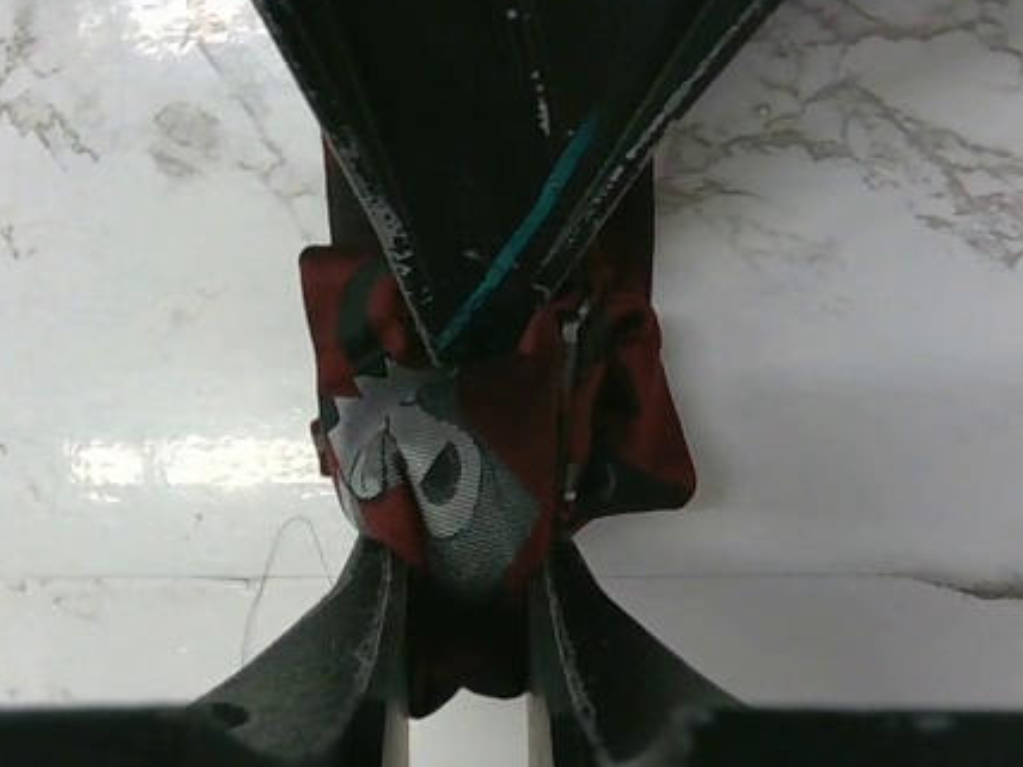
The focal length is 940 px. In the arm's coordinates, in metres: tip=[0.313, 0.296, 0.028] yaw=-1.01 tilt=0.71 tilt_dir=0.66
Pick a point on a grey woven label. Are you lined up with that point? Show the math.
Grey woven label: at (431, 483)
Going straight down, the gripper lands at: (475, 539)
Error right in the picture ≈ -0.002 m
Error up in the picture ≈ 0.018 m
Picture right, in the arm's axes = (cos(yaw), sin(yaw)) = (cos(-1.01), sin(-1.01)) = (0.532, -0.847)
Picture up, in the arm's axes = (-sin(yaw), cos(yaw)) = (0.847, 0.532)
Move = error right * picture right + error up * picture up = -0.002 * (0.532, -0.847) + 0.018 * (0.847, 0.532) = (0.014, 0.011) m
Goal = tip + move = (0.313, 0.296) + (0.014, 0.011) = (0.327, 0.307) m
Distance to move = sqrt(0.014^2 + 0.011^2) = 0.018 m
Lined up (within 0.02 m)? 0.018 < 0.02, so yes
